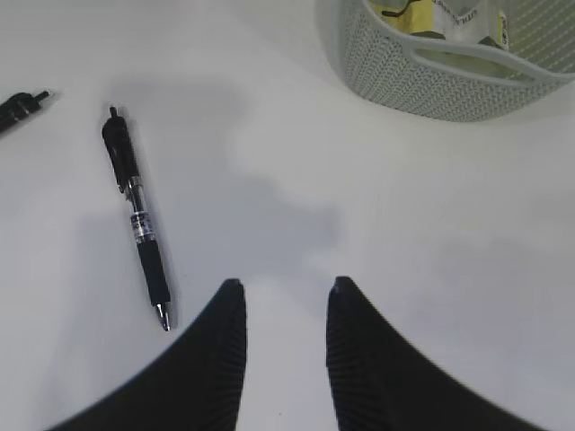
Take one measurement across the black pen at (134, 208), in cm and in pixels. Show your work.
True span ≈ 14.2 cm
Edges: (110, 114), (167, 331)
Apparent span = √((167 - 110)² + (331 - 114)²) = 224 px
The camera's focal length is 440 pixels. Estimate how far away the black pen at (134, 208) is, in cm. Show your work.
Depth = focal length · true span / apparent span = 440 · 14.2 / 224 = 27.9 cm
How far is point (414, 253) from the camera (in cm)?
29.6
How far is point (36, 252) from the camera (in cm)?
26.7
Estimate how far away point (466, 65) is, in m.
0.256
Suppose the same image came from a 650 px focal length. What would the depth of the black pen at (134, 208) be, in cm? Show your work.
Depth = focal length · true span / apparent span = 650 · 14.2 / 224 = 41.2 cm
